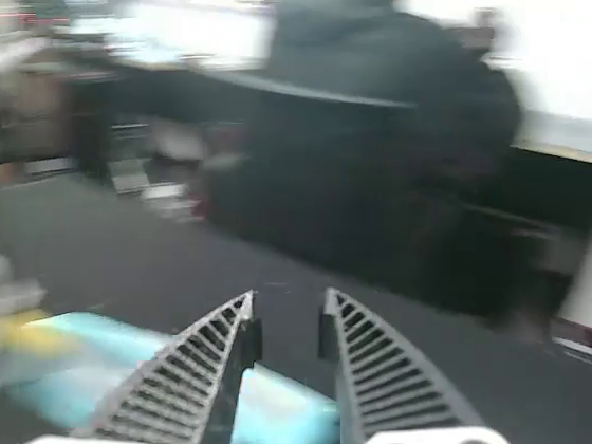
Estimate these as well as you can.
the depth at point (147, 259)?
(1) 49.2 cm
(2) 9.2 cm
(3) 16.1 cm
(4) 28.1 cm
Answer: (1) 49.2 cm
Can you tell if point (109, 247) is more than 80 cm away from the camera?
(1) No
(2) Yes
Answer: (1) No
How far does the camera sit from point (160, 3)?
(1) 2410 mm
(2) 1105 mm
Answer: (1) 2410 mm
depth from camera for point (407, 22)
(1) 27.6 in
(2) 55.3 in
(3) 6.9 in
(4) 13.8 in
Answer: (1) 27.6 in
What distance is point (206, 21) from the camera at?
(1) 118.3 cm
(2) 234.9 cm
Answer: (2) 234.9 cm
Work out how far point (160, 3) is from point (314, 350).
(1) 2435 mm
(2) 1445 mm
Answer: (1) 2435 mm
